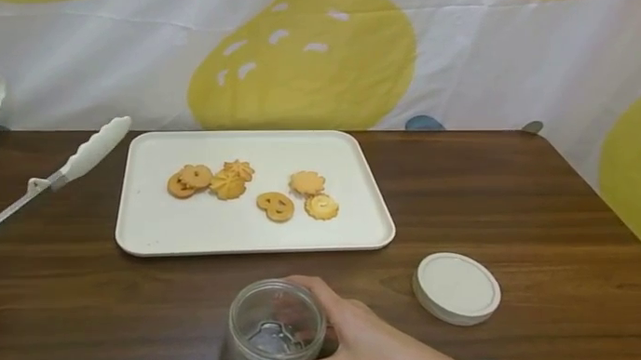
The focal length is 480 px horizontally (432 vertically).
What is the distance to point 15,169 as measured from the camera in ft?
1.815

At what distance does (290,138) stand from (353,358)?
35.7 cm

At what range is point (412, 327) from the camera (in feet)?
1.596

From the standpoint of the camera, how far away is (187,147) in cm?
60.5

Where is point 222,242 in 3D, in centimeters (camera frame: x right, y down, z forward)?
(-10.4, 7.3, 50.3)

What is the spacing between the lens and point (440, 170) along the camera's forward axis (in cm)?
68.1

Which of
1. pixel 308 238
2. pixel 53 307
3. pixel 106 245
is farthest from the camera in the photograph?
pixel 308 238

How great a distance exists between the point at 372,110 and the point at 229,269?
33.8 cm

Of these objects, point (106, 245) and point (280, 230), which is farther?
point (280, 230)

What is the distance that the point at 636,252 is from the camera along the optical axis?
61.7cm

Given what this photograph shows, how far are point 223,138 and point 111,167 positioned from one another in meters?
0.152

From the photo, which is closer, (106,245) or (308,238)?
(106,245)

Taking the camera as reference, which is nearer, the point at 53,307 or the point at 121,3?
the point at 53,307

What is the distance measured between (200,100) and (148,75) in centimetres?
7.8

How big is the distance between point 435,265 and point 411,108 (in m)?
0.288

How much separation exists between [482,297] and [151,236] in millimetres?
337

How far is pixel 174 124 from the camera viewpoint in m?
0.635

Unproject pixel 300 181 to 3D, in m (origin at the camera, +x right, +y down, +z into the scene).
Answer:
(-0.026, 0.001, 0.592)

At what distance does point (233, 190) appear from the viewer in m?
0.561

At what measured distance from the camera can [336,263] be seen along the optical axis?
52.8 cm

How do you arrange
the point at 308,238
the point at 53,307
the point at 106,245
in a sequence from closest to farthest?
the point at 53,307 → the point at 106,245 → the point at 308,238

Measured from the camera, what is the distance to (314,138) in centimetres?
65.8

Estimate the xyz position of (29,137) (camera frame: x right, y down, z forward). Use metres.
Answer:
(-0.397, -0.064, 0.602)
